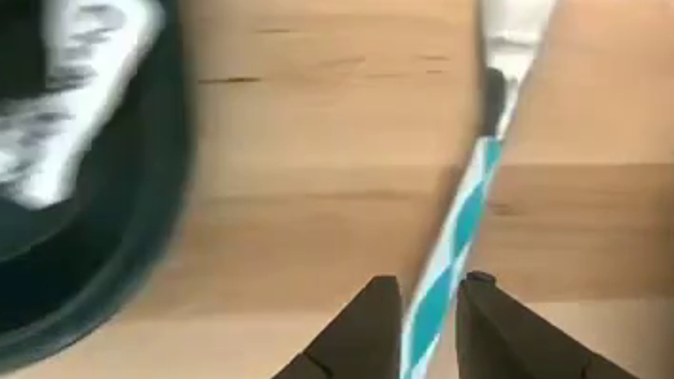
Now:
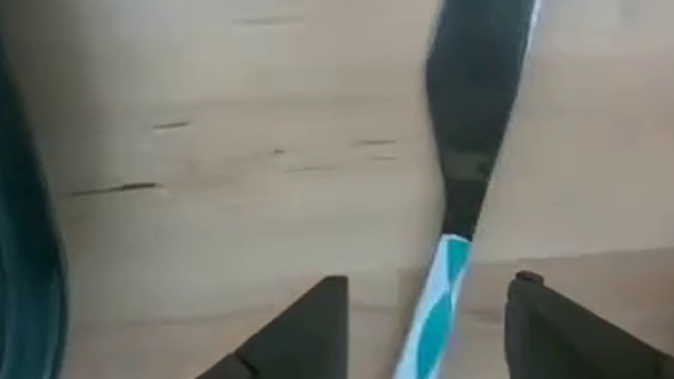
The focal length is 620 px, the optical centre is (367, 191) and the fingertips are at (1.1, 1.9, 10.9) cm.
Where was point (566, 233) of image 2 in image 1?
[574, 145]
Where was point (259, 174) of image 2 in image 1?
[340, 76]
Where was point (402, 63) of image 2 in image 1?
out of view
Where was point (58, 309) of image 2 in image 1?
[178, 185]
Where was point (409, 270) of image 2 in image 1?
[451, 167]
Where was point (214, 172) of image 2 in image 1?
[304, 72]
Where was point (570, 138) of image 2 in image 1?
[583, 68]
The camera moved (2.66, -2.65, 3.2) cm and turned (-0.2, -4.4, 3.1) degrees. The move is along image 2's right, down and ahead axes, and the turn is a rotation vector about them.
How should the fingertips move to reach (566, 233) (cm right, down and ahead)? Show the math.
Same point in image 1: (574, 145)
Lens distortion: small
With the camera's turn undone = (574, 145) rotated by (0.2, 4.4, -3.1) degrees = (625, 129)
Disparity in y = 129 - 233 = -104 px
Pixels from centre = 129 - 191 = -62 px
Depth = (focal length * move down - pixels from centre * move ahead) / disparity = (620 * (-2.65) - (-62) * 3.2) / (-104) = (-1643 - (-198.4)) / (-104) = -1444.6 / (-104) = 13.9 cm
Right of the camera = (x - centre x) * depth / focal length = (566 - 367) * 13.9 / 620 = 4.5 cm
Down from the camera = (y - centre y) * depth / focal length = (233 - 191) * 13.9 / 620 = 0.9 cm
Offset = (right, down, depth) - fingertips = (4.5, 0.9, 13.9) - (1.1, 1.9, 10.9) = (3.4, -1.0, 3.0) cm
Between the fingers? no
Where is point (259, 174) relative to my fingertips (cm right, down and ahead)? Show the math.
Same point in image 1: (340, 76)
Lens distortion: small
With the camera's turn undone = (340, 76) rotated by (0.2, 4.4, -3.1) degrees = (381, 74)
Disparity in x = 381 - 259 = 122 px
Pixels from centre = 381 - 367 = 14 px
Depth = (focal length * move right - pixels from centre * move ahead) / disparity = (620 * 2.66 - 14 * 3.2) / 122 = (1649.2 - 44.8) / 122 = 1604.4 / 122 = 13.2 cm
Right of the camera = (x - centre x) * depth / focal length = (259 - 367) * 13.2 / 620 = -2.3 cm
Down from the camera = (y - centre y) * depth / focal length = (174 - 191) * 13.2 / 620 = -0.4 cm
Offset = (right, down, depth) - fingertips = (-2.3, -0.4, 13.2) - (1.1, 1.9, 10.9) = (-3.4, -2.3, 2.3) cm
Between the fingers? no
